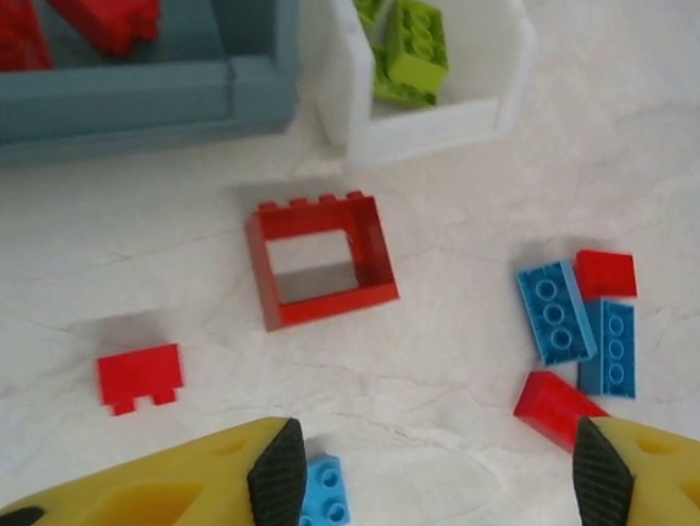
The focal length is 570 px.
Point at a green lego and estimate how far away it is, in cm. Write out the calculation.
Pixel: (416, 45)
Edges: (386, 43), (444, 43)
Apparent size = 444 − 386 = 58 px
True size ≈ 3.7 cm
Distance = focal length × true size ÷ apparent size = 570 × 3.7 ÷ 58 = 36.4 cm
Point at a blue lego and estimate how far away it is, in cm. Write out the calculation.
Pixel: (563, 336)
Edges: (543, 265), (571, 360)
Apparent size = √((571 − 543)² + (360 − 265)²) = 99 px
True size ≈ 6.3 cm
Distance = focal length × true size ÷ apparent size = 570 × 6.3 ÷ 99 = 36.3 cm
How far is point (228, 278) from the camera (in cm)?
28.7
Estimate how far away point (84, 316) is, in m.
0.253
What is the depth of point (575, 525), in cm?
35.5
